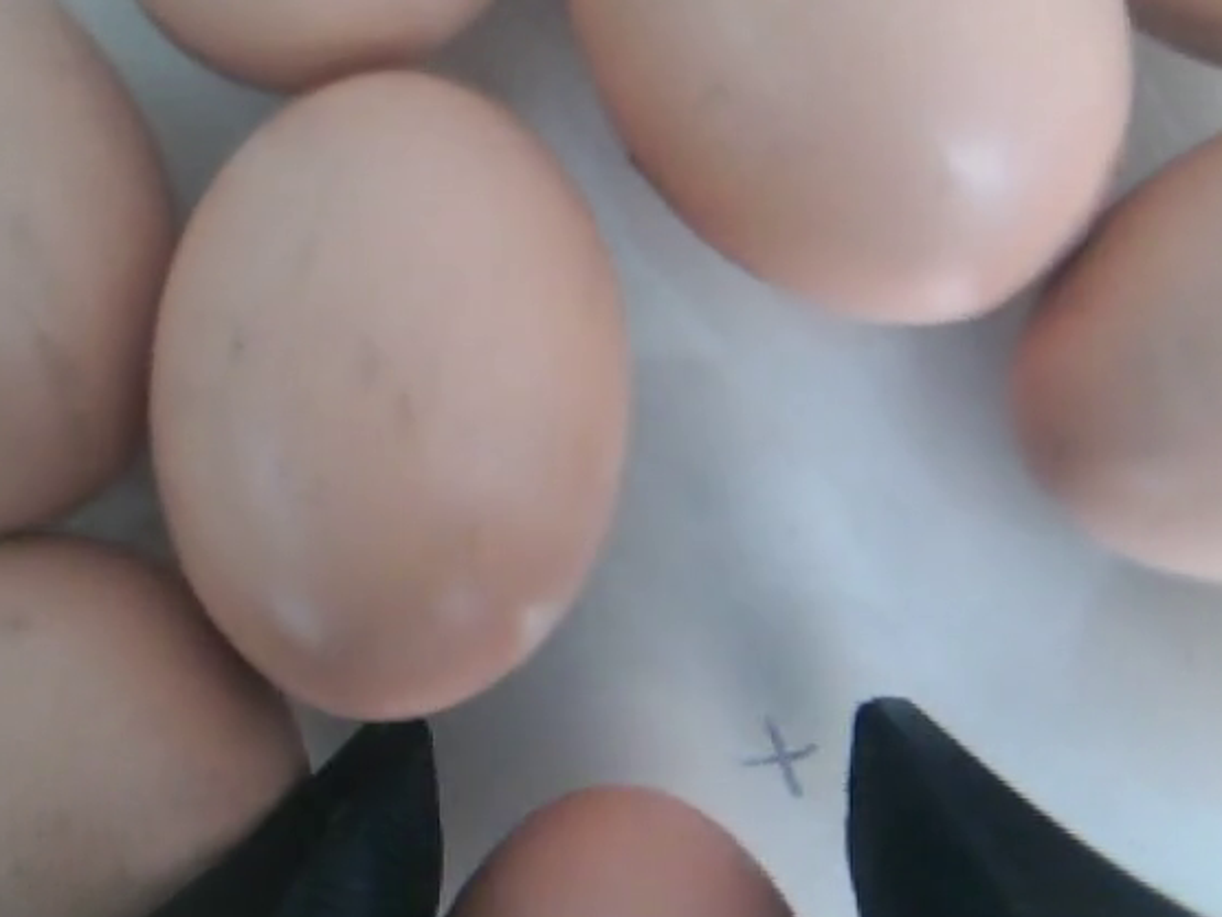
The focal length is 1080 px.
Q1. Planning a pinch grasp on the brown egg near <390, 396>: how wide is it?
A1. ~3.8 cm

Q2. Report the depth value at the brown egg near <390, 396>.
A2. ~8.3 cm

